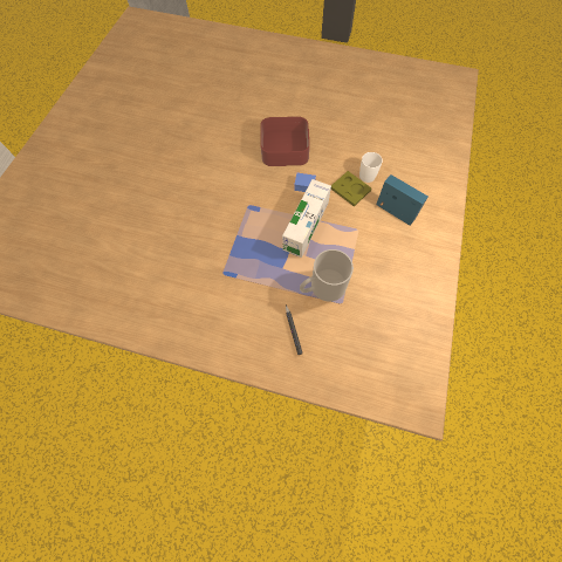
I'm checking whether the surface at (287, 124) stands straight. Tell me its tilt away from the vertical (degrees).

1

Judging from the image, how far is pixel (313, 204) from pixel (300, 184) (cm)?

12

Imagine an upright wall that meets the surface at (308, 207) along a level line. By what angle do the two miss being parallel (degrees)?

90

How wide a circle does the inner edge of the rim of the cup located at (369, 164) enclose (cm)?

5

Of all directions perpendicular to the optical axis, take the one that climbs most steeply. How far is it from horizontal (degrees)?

23

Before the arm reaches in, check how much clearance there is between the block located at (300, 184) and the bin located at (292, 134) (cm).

5

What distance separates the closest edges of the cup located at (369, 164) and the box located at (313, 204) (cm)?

12

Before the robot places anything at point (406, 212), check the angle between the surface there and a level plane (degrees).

90

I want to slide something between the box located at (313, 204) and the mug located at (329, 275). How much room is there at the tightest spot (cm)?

6

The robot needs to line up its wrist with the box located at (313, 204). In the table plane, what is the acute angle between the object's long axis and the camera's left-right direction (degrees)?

65

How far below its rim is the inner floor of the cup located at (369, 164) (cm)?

6

